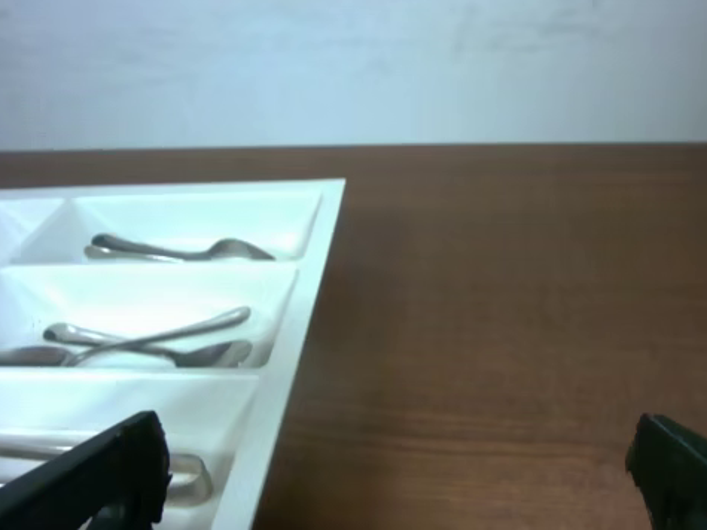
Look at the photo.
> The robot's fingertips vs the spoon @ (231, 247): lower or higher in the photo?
Lower.
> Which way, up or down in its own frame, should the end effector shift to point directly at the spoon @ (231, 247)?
Down.
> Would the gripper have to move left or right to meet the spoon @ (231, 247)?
Left.
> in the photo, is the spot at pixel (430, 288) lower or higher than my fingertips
Higher.
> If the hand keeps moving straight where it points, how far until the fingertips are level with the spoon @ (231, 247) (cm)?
32.5 centimetres.
